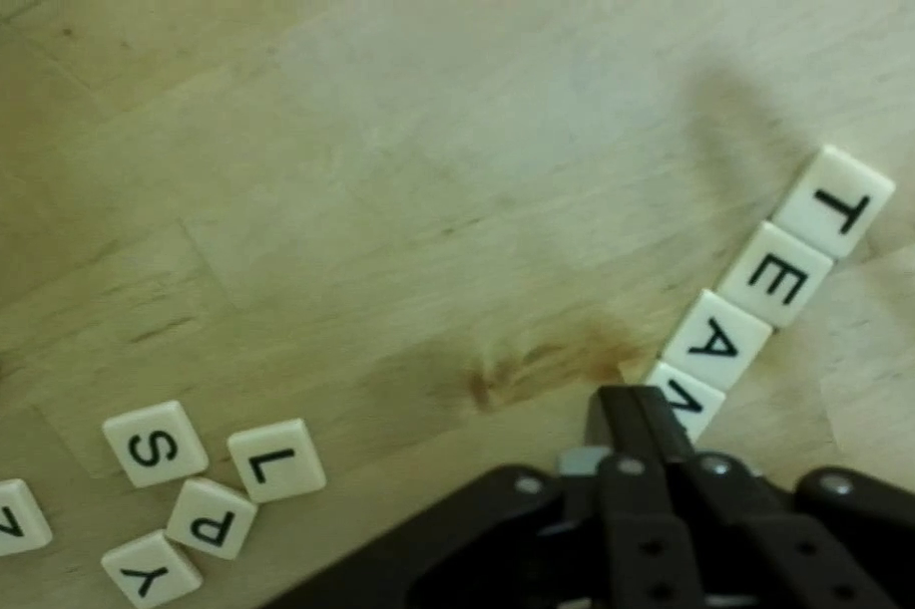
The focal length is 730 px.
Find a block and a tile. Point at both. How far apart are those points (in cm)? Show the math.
Block: pixel (832, 205), depth ≈ 15.7 cm
Tile: pixel (721, 335), depth ≈ 16.7 cm
Gap in the image plane ≈ 3.4 cm
Depth gap = 16.7 − 15.7 = 1.0 cm
Total distance = √(gap in the image plane² + depth gap²) = √(3.4² + 1.0²) = 3.5 cm
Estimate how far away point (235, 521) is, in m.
0.182
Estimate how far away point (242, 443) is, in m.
0.174
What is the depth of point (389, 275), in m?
0.162
